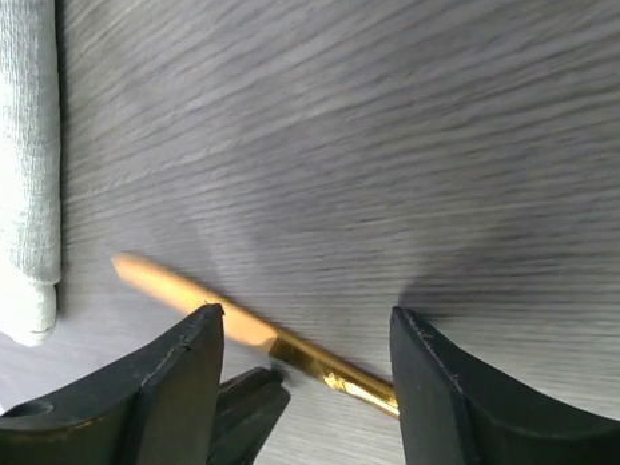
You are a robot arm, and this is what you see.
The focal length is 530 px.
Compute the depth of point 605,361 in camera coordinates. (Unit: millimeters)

116 mm

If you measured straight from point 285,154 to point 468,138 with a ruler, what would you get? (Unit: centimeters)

5.3 cm

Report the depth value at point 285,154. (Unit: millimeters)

145 mm

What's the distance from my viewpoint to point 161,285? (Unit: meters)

0.232 m

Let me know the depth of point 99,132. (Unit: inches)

7.8 in

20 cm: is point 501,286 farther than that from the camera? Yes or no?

no

